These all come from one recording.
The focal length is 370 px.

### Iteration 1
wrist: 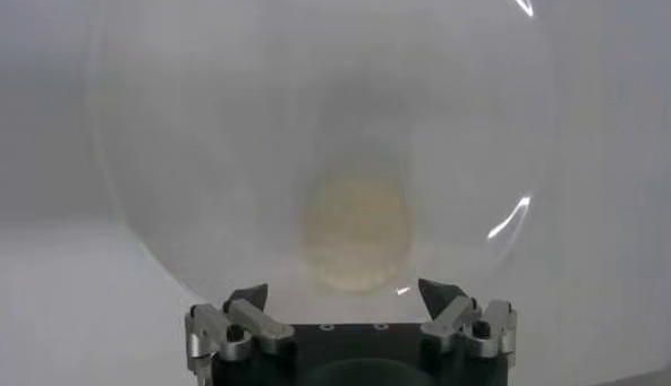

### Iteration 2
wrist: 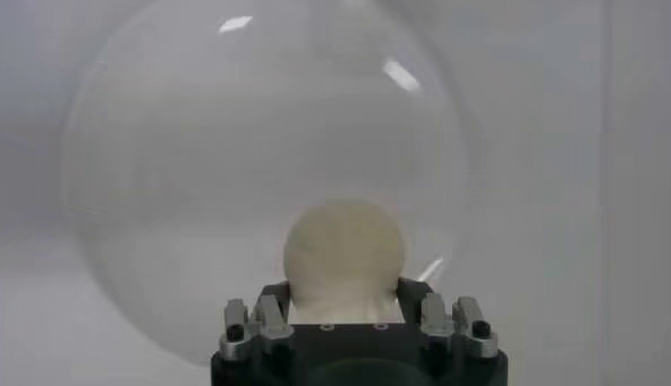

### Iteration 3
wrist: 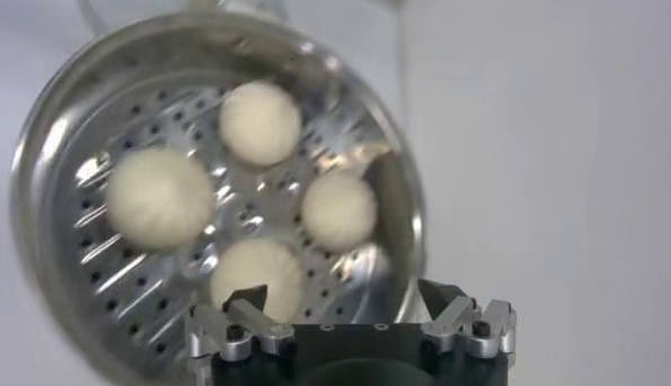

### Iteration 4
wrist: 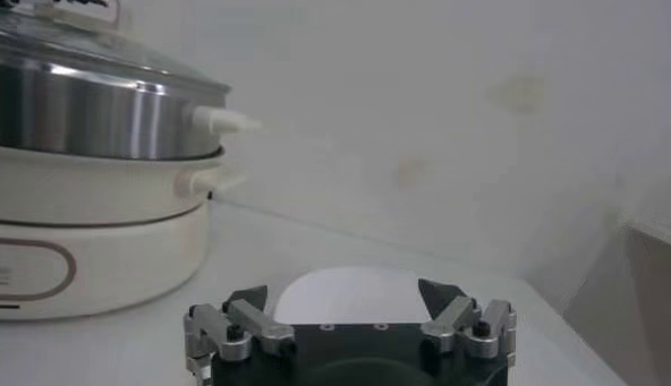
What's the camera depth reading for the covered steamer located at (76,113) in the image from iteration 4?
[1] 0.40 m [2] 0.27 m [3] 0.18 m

2

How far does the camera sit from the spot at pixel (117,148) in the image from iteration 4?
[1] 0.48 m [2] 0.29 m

2

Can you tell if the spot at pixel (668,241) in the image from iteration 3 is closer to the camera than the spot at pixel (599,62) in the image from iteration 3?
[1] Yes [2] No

1

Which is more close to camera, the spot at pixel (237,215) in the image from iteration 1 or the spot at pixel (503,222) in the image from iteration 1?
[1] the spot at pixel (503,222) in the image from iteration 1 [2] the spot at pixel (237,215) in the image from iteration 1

2

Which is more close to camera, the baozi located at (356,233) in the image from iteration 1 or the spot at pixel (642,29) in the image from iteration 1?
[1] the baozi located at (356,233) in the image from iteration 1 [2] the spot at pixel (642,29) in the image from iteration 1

1

